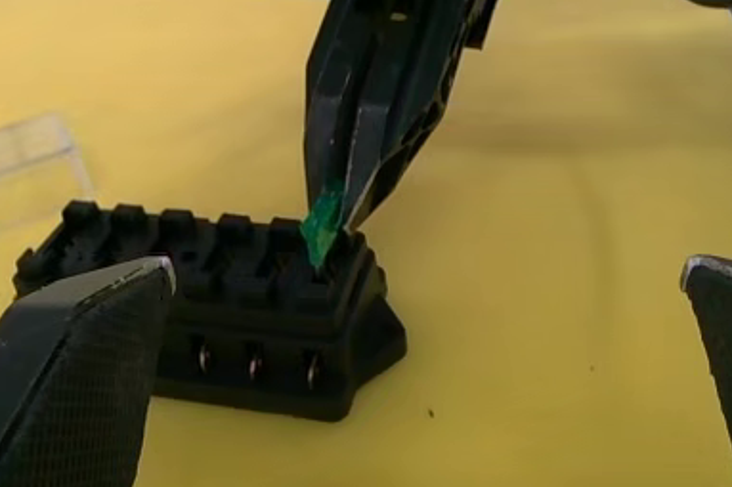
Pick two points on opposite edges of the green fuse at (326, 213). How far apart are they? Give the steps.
Actual size ≈ 1.9 cm
Endpoints: (307, 255), (339, 188)
Apparent size = √((339 − 307)² + (255 − 188)²) = 74 px
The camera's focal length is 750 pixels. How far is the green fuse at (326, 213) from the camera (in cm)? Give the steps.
Distance = focal length × actual size ÷ apparent size = 750 × 1.9 ÷ 74 = 19.3 cm
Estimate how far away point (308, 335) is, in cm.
16.9
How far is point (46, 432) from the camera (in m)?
0.065
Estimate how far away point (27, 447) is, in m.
0.062
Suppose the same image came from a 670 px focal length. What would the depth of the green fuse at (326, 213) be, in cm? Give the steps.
Distance = focal length × actual size ÷ apparent size = 670 × 1.9 ÷ 74 = 17.2 cm
